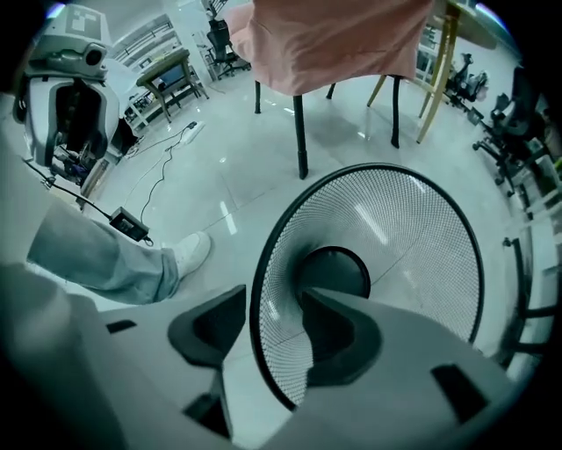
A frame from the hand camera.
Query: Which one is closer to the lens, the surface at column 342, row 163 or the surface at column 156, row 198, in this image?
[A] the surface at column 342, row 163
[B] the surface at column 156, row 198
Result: A
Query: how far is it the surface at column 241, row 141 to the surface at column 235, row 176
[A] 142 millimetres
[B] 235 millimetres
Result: B
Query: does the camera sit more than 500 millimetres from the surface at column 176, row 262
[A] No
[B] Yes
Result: A
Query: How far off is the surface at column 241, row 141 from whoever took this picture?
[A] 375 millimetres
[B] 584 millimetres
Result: B
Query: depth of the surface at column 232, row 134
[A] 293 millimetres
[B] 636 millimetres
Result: B
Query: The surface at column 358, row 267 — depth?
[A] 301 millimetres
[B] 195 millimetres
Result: A
